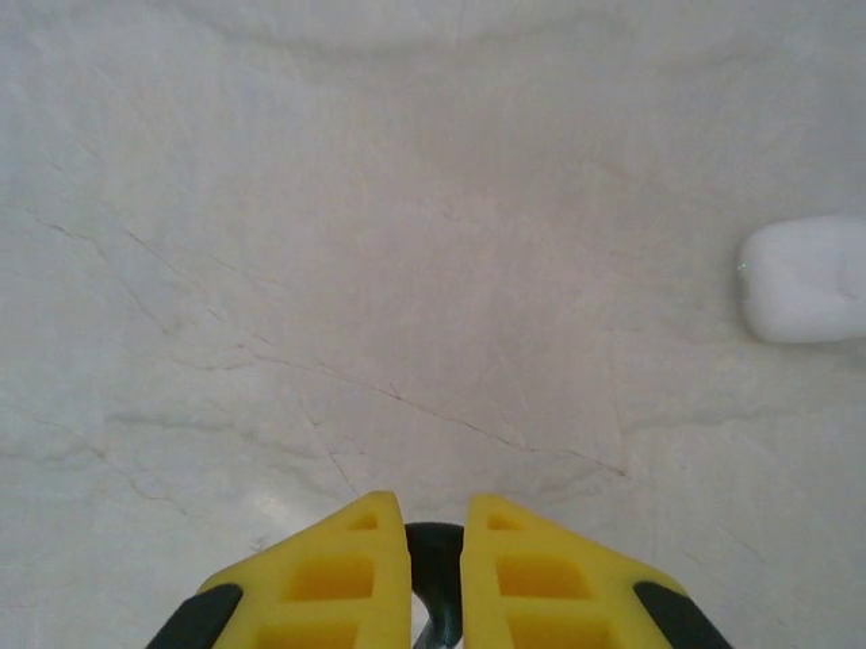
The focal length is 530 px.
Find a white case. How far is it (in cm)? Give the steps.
Pixel: (805, 280)
Edge pixels: (801, 219), (801, 342)
Size in pixels = 342 - 219 = 123 px
Physical size ~ 4.5 cm
Depth = focal length * physical size / size in pixels = 530 * 4.5 / 123 = 19.4 cm
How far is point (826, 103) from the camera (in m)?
0.205
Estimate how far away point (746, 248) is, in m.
0.199
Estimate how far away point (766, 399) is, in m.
0.205
